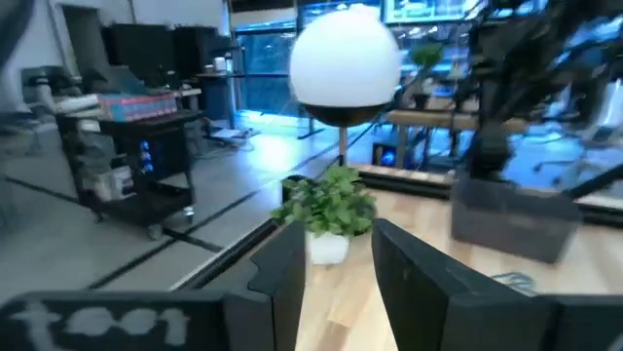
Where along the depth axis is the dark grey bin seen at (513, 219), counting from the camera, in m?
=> 0.530 metres
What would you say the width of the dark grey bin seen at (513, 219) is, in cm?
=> 12.5 centimetres
